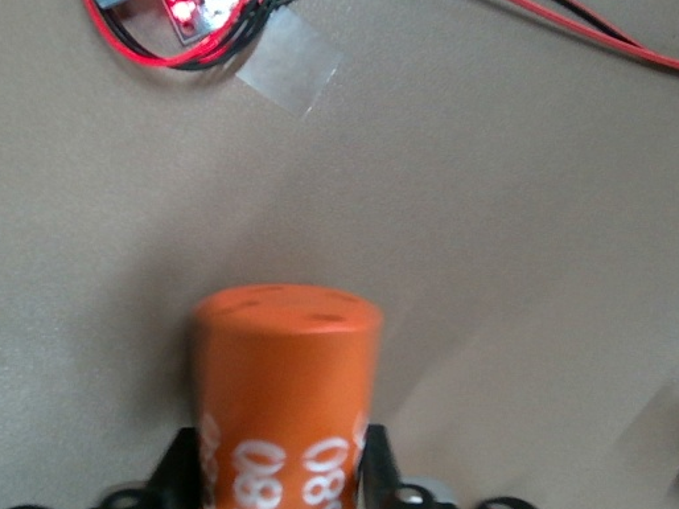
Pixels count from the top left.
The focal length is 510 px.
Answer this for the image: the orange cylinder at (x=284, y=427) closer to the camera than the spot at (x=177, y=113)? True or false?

True

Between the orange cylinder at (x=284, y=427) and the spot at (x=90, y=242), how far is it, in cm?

7.4 cm

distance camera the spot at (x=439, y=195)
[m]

0.165 m

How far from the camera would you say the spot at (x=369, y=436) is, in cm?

14.8 cm

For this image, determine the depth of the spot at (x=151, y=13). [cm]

13.0 cm

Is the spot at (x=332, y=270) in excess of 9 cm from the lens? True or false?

True

